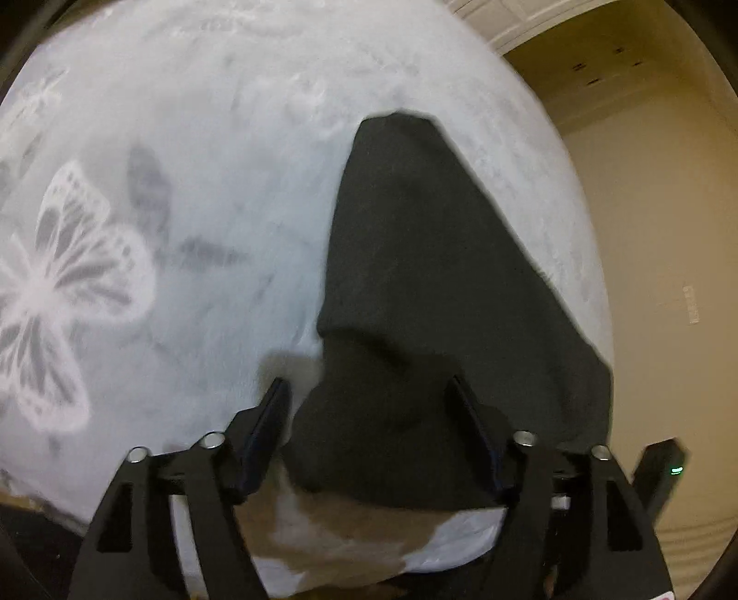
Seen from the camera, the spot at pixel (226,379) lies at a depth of 3.9 inches.
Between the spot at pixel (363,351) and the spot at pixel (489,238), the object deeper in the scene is the spot at pixel (489,238).
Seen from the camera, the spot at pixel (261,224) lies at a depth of 4.7 inches.
